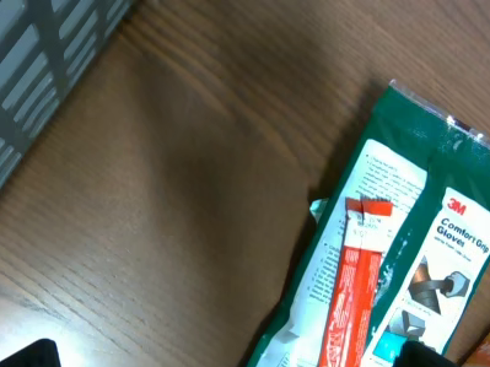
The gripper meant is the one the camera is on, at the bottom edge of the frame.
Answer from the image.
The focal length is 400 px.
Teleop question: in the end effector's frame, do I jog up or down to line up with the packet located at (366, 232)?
Shift down.
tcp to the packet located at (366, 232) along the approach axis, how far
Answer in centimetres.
Approx. 16.7 cm.
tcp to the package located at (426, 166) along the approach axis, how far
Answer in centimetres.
Approx. 19.3 cm.
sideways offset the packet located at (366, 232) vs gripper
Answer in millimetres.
It's 96 mm to the right.
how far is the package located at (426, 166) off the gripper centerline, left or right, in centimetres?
14.1 cm to the right.
